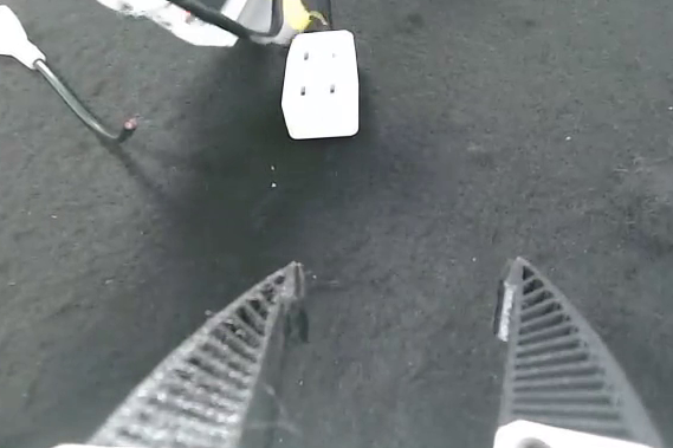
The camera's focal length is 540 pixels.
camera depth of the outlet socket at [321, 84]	0.219 m.
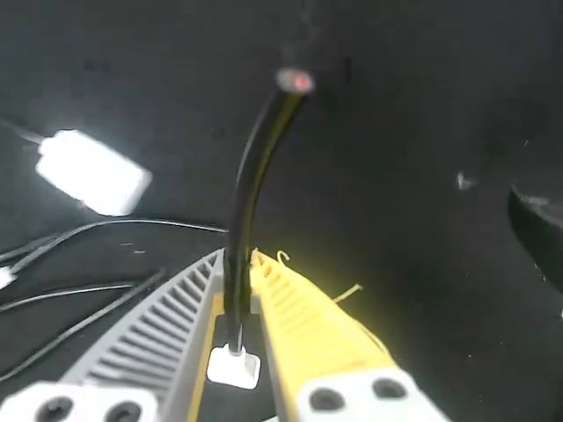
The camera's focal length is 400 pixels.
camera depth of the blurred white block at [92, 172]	0.231 m.
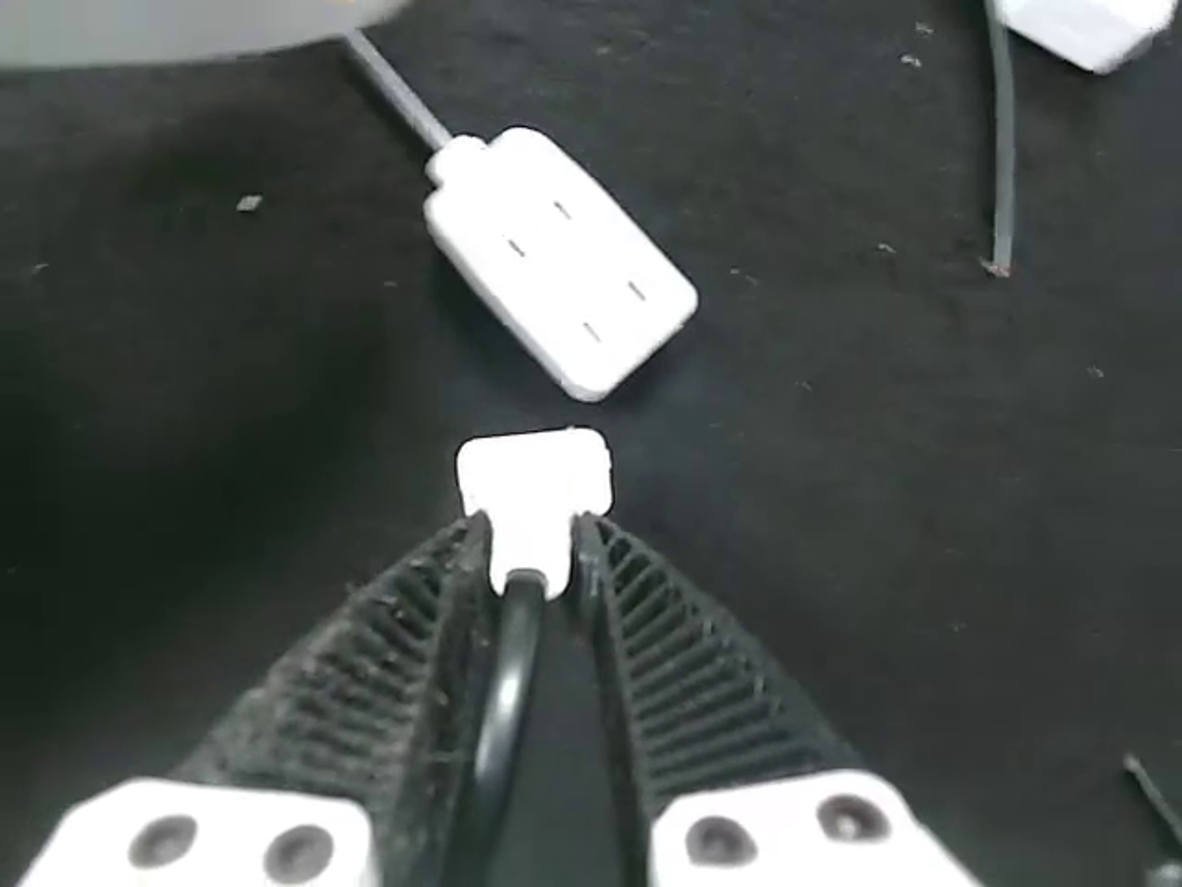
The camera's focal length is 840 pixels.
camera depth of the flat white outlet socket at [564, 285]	0.161 m.
